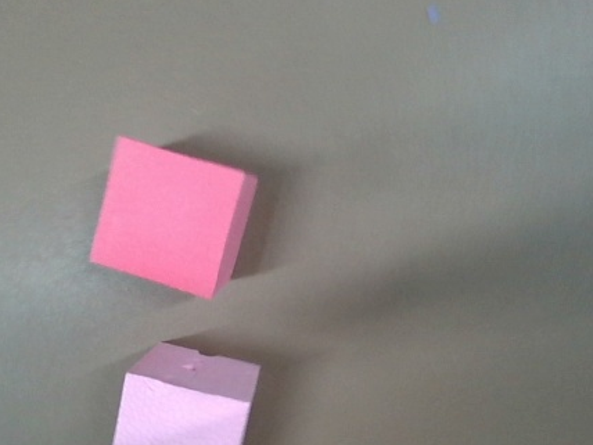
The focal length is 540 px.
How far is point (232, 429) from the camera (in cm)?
25.3
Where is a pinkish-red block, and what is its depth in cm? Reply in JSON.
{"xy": [175, 211], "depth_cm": 24.0}
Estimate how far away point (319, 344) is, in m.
0.305
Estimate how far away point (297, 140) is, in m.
0.288
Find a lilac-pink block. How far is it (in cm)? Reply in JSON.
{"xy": [183, 412], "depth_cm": 25.4}
